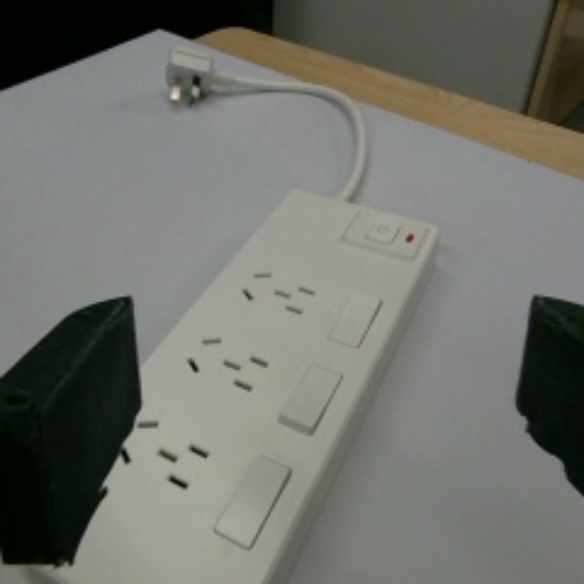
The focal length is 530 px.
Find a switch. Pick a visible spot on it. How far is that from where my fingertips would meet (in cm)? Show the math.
Where the fingertips would meet: pixel (325, 322), depth ≈ 11.2 cm
Switch: pixel (256, 492), depth ≈ 17.5 cm
Forward = object depth − fingertip depth = 17.5 − 11.2 = 6.3 cm
Right of the fingertips ≈ -1.8 cm
Down from the fingertips ≈ 6.0 cm
Total distance = √(forward² + right² + down²) = √(6.3² + (-1.8)² + 6.0²) = 8.9 cm
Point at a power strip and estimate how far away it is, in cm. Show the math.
Pixel: (261, 373)
Edge pixels: (152, 358), (344, 447)
Apparent span = √((344 − 152)² + (447 − 358)²) = 212 px
Actual span ≈ 8.5 cm
Depth = focal length × actual span ÷ apparent span = 530 × 8.5 ÷ 212 = 21.2 cm
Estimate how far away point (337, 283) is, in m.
0.242
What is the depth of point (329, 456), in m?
0.184
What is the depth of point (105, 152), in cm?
38.6
